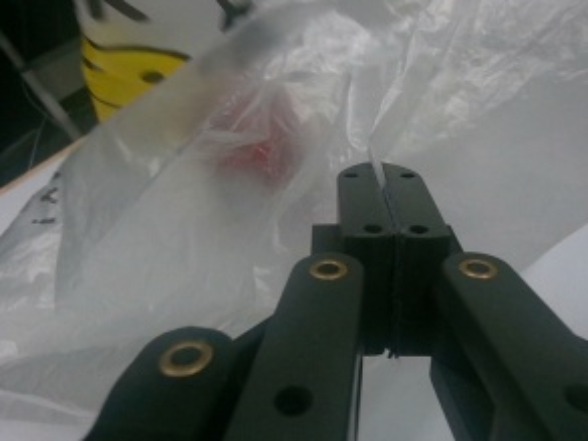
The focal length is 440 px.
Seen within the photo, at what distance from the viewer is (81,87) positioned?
5.377 ft

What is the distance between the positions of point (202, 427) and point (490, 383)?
0.037 metres

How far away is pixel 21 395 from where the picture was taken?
9.72 inches

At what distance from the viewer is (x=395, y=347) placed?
8.9cm

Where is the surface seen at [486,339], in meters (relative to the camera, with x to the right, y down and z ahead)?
(0.027, 0.017, 0.059)

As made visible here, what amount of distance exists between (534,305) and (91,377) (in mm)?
237

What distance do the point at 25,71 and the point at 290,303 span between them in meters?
1.749

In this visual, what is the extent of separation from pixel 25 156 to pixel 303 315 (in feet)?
6.771

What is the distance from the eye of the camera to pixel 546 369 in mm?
52

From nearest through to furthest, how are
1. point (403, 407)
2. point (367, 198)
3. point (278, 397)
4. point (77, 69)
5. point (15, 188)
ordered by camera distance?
point (278, 397) < point (367, 198) < point (403, 407) < point (15, 188) < point (77, 69)

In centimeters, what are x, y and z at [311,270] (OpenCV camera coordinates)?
(0.3, 0.9, 7.9)

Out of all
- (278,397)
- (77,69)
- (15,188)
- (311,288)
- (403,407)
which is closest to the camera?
(278,397)

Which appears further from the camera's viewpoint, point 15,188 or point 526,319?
point 15,188

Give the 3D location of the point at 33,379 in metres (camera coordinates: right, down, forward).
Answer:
(-0.136, 0.084, 0.247)

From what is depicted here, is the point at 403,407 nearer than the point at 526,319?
No

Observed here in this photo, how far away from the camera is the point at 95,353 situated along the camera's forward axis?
0.811 ft

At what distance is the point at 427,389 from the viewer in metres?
0.193

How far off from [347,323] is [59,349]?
9.29 inches

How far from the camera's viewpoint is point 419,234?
0.272ft

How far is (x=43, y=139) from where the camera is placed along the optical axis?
182.6 cm

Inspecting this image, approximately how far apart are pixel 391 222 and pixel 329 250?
0.047 ft

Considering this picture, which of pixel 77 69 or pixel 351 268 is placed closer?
pixel 351 268

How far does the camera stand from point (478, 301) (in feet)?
0.218
